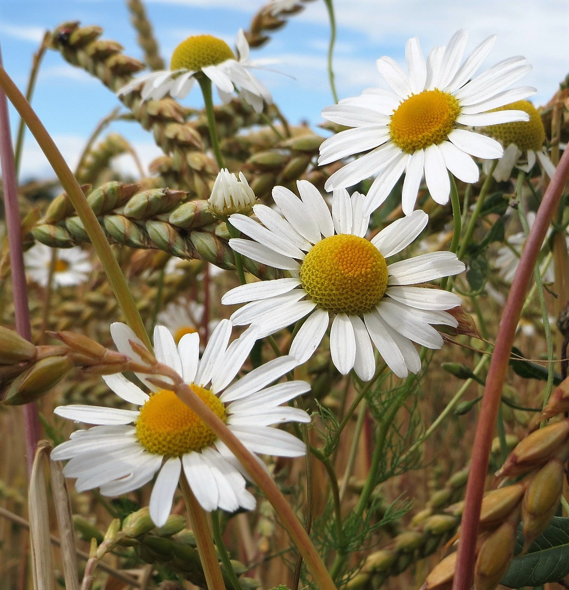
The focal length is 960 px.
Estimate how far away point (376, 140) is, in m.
0.156
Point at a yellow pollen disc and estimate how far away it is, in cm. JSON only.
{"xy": [176, 423], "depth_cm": 12.3}
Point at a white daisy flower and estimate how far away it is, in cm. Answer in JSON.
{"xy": [180, 427], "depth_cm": 12.3}
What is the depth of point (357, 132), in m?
0.157
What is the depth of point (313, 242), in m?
0.150
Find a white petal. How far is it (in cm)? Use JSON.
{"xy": [97, 414], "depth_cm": 12.9}
